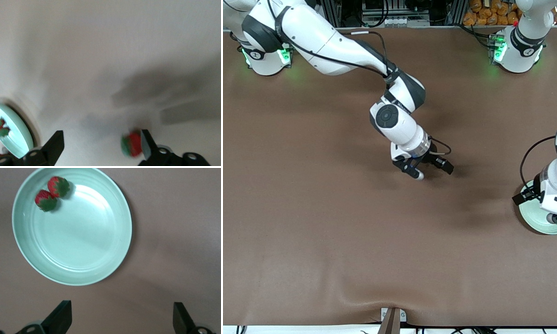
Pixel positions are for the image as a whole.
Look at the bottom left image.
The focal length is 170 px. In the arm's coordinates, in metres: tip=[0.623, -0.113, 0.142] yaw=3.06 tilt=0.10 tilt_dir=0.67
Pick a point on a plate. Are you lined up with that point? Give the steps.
Plate: pixel (78, 244)
Where the gripper would land: (133, 268)
Gap right in the picture: about -0.095 m
Gap up in the picture: about 0.045 m
Picture right, in the arm's axes = (cos(yaw), sin(yaw)) = (cos(3.06), sin(3.06)) = (-0.997, 0.082)
Picture up, in the arm's axes = (-sin(yaw), cos(yaw)) = (-0.082, -0.997)
Move = gap right * picture right + gap up * picture up = -0.095 * (-0.997, 0.082) + 0.045 * (-0.082, -0.997) = (0.091, -0.053) m
Goal = tip + move = (0.623, -0.113) + (0.091, -0.053) = (0.714, -0.166) m
Length of the move = sqrt(0.091^2 + (-0.053)^2) = 0.105 m
Lined up (within 0.02 m)? 0.105 >= 0.02, so no
